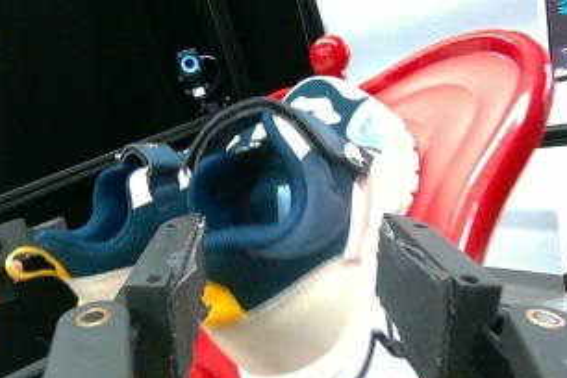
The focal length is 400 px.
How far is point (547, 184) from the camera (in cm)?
140.6
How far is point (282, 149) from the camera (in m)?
0.162
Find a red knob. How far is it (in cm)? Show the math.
Position in the image: (328, 52)
Opposite edges: (309, 52), (349, 58)
Apparent span = √((349 − 309)² + (58 − 52)²) = 40 px
Physical span ≈ 3.1 cm
Distance from the camera = focal length × physical span / apparent span = 400 × 3.1 / 40 = 31.0 cm
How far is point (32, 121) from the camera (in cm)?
107.9
